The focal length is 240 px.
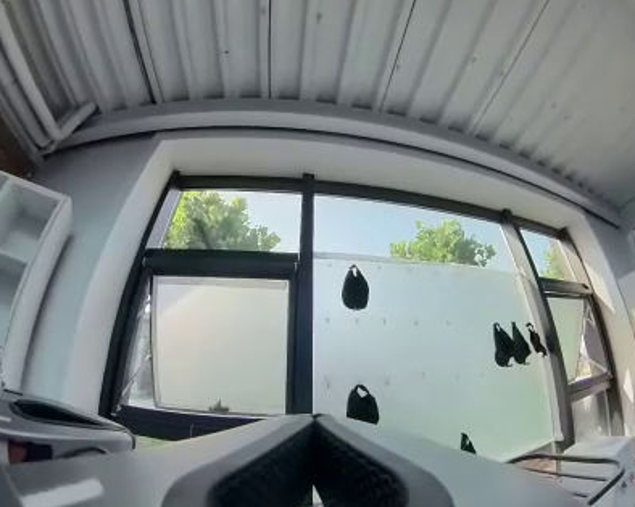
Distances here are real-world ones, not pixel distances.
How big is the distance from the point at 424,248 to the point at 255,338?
3.804 ft

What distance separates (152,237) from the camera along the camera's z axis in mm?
1246

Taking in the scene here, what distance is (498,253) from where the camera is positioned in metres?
1.58

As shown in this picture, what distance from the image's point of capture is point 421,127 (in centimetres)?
146.8

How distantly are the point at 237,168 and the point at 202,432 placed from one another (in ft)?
4.92

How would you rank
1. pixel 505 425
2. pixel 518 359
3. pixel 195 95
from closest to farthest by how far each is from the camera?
1. pixel 505 425
2. pixel 518 359
3. pixel 195 95

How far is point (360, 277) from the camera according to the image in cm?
132.5

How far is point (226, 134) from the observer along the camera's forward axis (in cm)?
137.7

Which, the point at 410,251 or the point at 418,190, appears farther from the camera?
the point at 418,190

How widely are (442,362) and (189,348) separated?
1.31m

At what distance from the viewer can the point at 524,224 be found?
5.826 feet

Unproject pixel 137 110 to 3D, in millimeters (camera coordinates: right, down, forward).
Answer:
(-1170, -998, 1334)

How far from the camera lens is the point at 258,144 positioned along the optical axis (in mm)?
1407

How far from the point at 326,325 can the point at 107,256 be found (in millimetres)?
1086

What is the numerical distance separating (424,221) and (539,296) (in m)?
0.98

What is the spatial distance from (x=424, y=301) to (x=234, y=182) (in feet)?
4.60

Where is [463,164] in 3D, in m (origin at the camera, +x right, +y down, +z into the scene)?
(0.980, -0.635, 1.512)

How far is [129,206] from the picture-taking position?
1.07m

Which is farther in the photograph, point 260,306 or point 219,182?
point 219,182

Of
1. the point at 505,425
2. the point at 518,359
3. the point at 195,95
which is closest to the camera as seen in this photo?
the point at 505,425

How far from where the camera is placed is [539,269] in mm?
1575

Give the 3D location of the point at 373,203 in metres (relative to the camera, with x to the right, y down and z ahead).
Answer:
(0.378, -0.349, 1.664)

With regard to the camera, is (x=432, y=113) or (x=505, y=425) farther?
(x=432, y=113)
